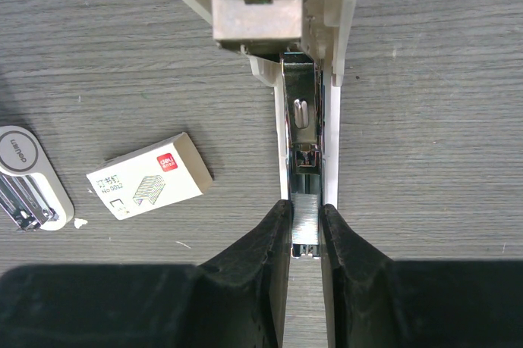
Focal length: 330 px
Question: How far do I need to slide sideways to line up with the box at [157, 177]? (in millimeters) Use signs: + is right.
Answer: -73

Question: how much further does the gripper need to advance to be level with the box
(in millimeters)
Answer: 19

